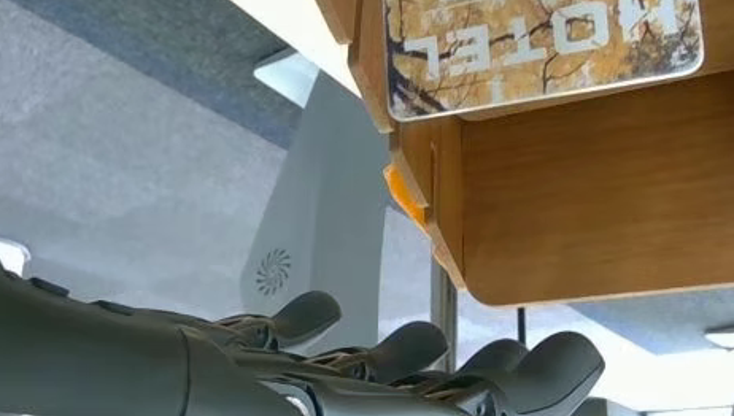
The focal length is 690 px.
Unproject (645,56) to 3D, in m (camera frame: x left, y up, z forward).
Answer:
(-0.046, 0.025, 0.110)

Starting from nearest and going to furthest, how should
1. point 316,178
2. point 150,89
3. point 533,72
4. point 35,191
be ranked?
point 533,72 < point 316,178 < point 150,89 < point 35,191

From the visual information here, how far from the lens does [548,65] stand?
11.8cm

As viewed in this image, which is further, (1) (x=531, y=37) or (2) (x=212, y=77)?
(2) (x=212, y=77)

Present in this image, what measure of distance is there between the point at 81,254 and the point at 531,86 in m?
3.019

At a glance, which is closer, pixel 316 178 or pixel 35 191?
pixel 316 178

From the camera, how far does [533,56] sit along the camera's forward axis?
0.391 ft

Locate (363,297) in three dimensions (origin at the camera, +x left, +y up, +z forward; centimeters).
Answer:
(0.6, -17.8, 136.9)

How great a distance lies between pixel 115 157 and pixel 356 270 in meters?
1.079

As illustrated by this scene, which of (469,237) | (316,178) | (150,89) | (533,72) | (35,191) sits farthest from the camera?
(35,191)

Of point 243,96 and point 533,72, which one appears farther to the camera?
point 243,96

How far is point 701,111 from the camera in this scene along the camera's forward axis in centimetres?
20.1

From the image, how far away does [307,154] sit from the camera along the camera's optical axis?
4.642 ft

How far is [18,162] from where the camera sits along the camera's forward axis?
2173 mm

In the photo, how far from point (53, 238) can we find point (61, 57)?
1288 millimetres

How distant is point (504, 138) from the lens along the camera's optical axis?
0.228 meters

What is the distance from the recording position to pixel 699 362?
391.9cm

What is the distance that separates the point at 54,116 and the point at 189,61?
53.0cm

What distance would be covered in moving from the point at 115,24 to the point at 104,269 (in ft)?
5.690

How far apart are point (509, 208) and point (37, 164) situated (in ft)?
7.365

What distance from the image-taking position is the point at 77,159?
213.6 centimetres

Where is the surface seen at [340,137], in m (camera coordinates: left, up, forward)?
(0.053, 0.147, 1.424)

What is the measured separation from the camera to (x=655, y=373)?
410.6cm
